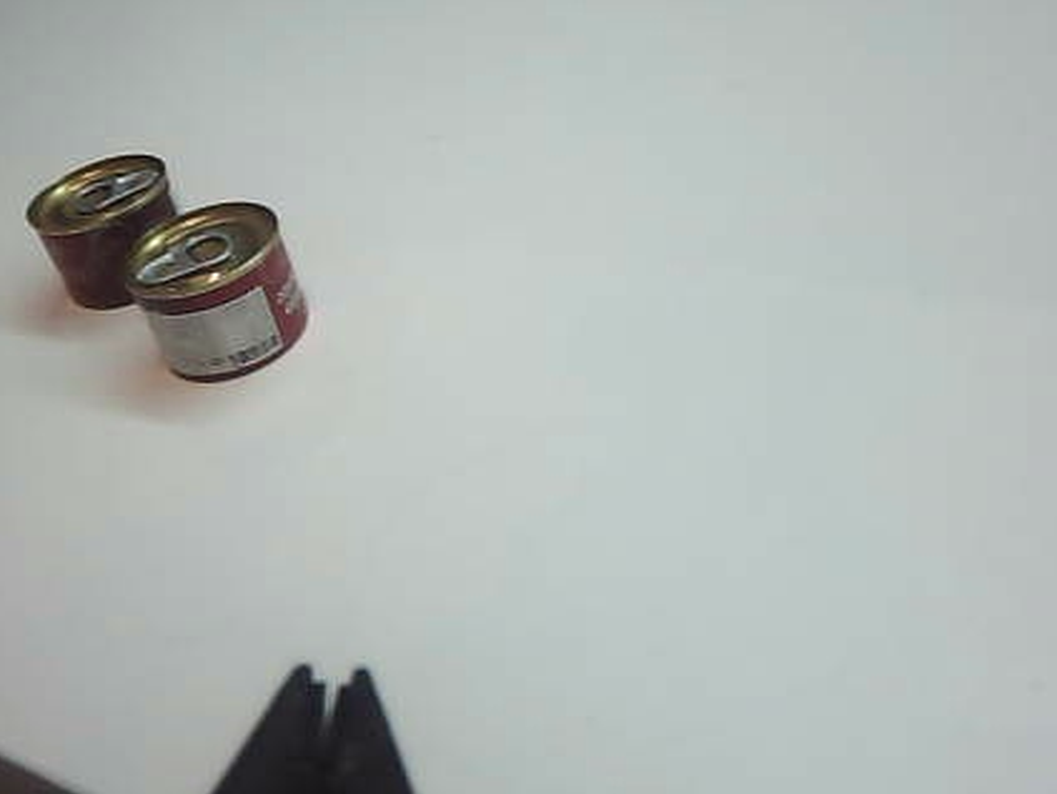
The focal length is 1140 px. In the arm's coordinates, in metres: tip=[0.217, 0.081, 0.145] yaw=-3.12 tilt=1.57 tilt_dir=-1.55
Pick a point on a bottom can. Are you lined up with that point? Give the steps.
Bottom can: pixel (211, 276)
Going straight down, the gripper lands: below the picture
Error right in the picture ≈ -0.091 m
Error up in the picture ≈ 0.246 m
Picture right, in the arm's axes = (cos(yaw), sin(yaw)) = (cos(-3.12), sin(-3.12)) = (-1.000, -0.022)
Picture up, in the arm's axes = (-sin(yaw), cos(yaw)) = (0.022, -1.000)
Move = error right × picture right + error up × picture up = -0.091 × (-1.000, -0.022) + 0.246 × (0.022, -1.000) = (0.096, -0.244) m
New position = tip + move = (0.217, 0.081) + (0.096, -0.244) = (0.313, -0.163) m
Length of the move = √(0.096² + (-0.244)²) = 0.262 m
Lined up (within 0.02 m)? 0.262 ≥ 0.02, so no
